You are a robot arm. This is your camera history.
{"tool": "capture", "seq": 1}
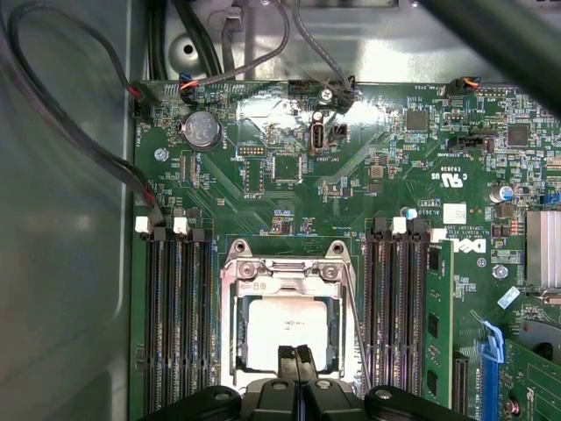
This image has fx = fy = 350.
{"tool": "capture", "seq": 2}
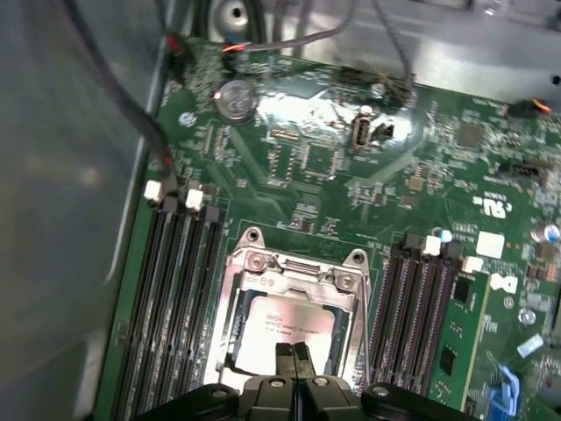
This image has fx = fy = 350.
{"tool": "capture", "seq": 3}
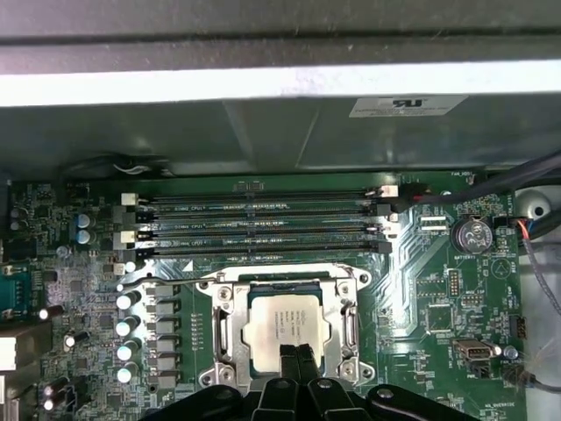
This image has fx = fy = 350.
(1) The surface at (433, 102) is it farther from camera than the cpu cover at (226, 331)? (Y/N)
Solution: N
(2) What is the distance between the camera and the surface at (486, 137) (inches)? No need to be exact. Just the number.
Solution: 6
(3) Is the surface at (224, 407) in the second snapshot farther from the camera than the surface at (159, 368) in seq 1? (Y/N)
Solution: N
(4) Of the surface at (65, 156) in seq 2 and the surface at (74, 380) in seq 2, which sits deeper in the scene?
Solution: surface at (74, 380) in seq 2
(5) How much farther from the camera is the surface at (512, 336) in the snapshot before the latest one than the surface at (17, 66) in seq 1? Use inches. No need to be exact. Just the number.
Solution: 3
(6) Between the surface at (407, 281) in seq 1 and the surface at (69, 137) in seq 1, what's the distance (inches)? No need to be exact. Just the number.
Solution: 7
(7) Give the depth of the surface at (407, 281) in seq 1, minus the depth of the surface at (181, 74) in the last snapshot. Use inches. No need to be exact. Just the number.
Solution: 5
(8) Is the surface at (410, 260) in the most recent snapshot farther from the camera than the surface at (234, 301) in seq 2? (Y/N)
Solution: Y
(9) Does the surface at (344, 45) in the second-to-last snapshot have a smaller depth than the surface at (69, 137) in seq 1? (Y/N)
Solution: N
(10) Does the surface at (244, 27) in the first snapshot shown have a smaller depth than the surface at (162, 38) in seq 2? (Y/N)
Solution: N
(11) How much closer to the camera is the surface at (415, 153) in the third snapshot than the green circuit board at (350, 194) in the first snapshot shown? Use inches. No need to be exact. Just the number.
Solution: 1
